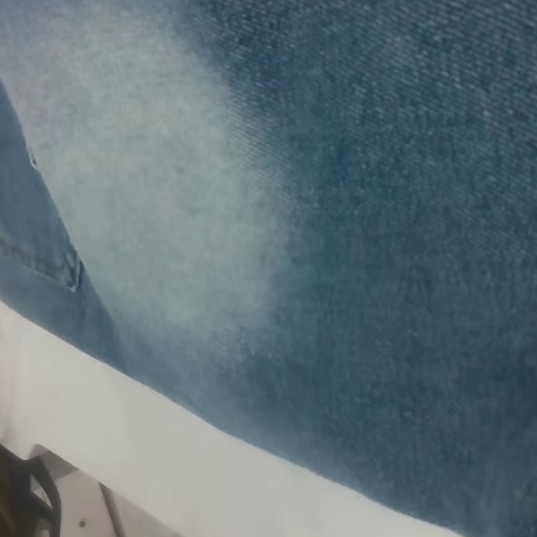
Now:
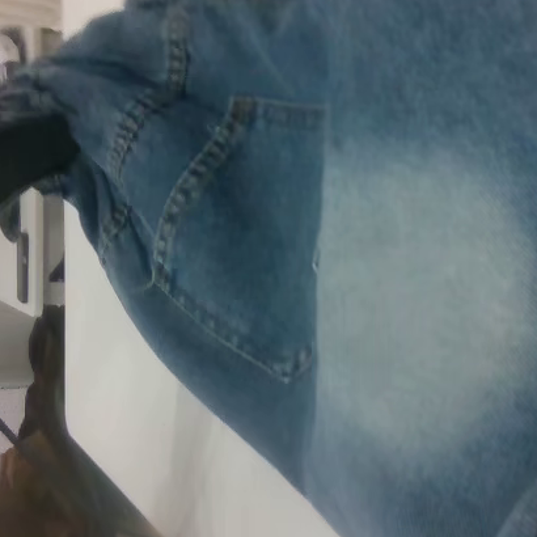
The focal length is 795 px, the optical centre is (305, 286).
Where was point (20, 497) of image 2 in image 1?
out of view
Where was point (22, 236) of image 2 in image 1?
out of view
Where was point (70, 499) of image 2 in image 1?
out of view
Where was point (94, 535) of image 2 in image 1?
[19, 469]
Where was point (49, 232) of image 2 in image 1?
out of view
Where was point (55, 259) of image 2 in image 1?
out of view
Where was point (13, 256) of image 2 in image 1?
out of view
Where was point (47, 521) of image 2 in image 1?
out of view
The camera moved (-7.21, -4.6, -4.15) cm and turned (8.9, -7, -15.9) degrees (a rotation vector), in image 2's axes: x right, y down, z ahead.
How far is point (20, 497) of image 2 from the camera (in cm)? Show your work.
Match in image 1: out of view, so can't triangulate
Depth by eye ≈ 192.8 cm
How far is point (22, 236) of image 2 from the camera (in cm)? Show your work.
Match in image 1: out of view, so can't triangulate
Depth by eye ≈ 175.1 cm
